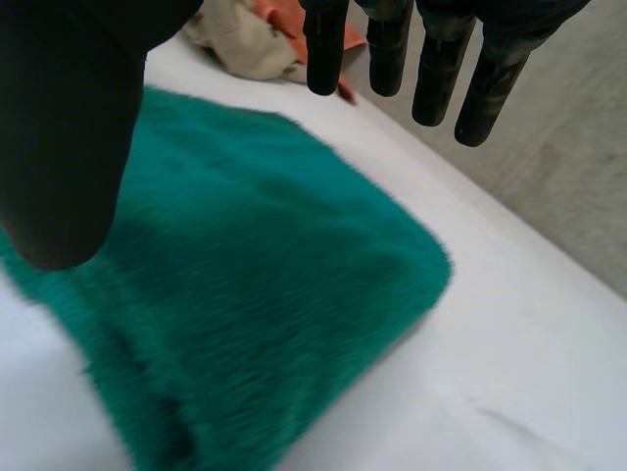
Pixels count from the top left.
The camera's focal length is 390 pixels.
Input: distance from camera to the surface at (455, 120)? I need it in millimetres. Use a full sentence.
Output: The camera sees the surface at (455, 120) at a depth of 745 mm.
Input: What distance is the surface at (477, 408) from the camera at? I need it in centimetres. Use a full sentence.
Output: The distance between the lens and the surface at (477, 408) is 21.4 cm.
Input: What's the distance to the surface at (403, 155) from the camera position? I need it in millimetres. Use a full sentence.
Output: The estimated depth of the surface at (403, 155) from the camera is 600 mm.
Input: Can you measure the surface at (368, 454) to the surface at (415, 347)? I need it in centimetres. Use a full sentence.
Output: The real-world distance between the surface at (368, 454) and the surface at (415, 347) is approximately 8.5 cm.
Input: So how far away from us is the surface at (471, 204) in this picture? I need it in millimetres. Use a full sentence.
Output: The range from the camera to the surface at (471, 204) is 567 mm.
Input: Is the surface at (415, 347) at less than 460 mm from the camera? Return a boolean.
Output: true
